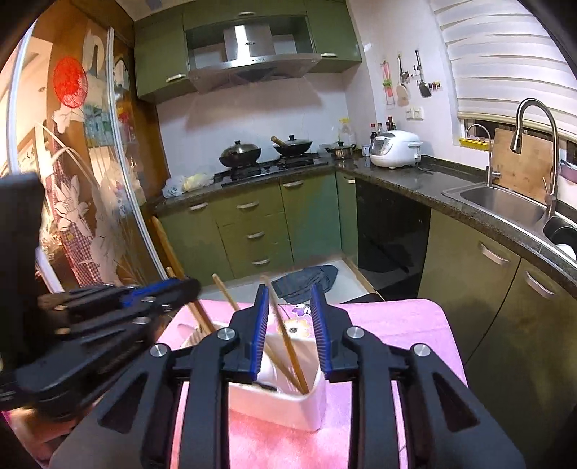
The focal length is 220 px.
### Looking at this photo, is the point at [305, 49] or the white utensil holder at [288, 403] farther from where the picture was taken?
the point at [305, 49]

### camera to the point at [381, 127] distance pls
1463 millimeters

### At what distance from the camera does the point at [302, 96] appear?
1698 millimeters

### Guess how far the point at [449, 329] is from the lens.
296 millimeters

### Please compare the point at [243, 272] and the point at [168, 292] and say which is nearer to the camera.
the point at [168, 292]

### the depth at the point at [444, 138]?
987 millimeters

